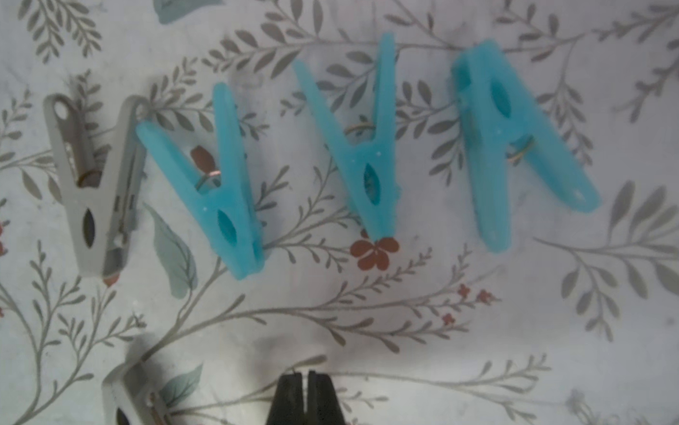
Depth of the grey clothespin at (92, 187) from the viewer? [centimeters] 9.3
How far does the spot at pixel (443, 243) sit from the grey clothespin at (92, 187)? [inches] 4.5
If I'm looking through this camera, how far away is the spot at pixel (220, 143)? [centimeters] 9.3
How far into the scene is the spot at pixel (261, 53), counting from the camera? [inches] 4.0
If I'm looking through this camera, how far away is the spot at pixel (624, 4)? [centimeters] 10.6
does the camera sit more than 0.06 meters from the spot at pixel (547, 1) Yes.
